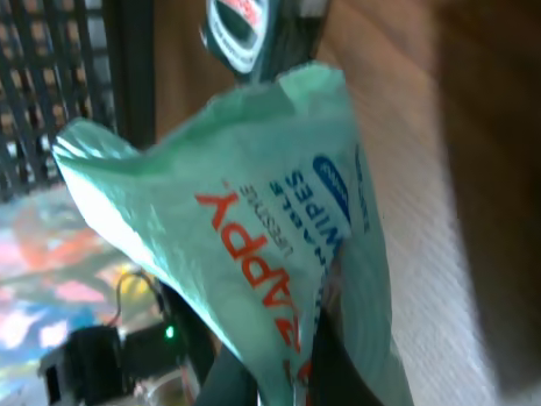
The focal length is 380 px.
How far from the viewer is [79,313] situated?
4.203 ft

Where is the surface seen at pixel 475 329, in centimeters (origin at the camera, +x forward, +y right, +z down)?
(11.9, 6.5, 4.0)

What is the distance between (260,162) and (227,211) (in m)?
0.012

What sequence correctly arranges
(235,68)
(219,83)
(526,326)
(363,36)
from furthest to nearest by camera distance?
(219,83), (235,68), (363,36), (526,326)

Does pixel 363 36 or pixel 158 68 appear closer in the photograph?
pixel 363 36

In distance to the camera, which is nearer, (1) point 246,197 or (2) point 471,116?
(1) point 246,197

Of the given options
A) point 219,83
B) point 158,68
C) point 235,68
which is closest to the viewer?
point 235,68

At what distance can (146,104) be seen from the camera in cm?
41.8

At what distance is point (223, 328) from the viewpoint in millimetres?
67

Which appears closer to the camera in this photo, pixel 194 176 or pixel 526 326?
pixel 194 176

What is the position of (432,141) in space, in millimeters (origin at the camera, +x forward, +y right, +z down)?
(118, 50, -19)

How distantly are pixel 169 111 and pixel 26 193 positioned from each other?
19.0 centimetres

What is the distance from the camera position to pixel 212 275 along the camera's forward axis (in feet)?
0.220

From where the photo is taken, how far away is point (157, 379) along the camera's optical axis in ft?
1.561

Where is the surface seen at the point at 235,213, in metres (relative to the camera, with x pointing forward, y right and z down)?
(0.070, -0.006, 0.002)

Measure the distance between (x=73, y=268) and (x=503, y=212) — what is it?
1.229m

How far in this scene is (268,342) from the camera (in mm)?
67

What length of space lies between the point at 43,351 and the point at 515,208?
1593 mm

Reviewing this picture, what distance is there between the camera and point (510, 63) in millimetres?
93

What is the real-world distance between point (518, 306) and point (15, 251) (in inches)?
45.47

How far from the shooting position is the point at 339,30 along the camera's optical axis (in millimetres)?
143

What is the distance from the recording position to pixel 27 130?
0.359 m
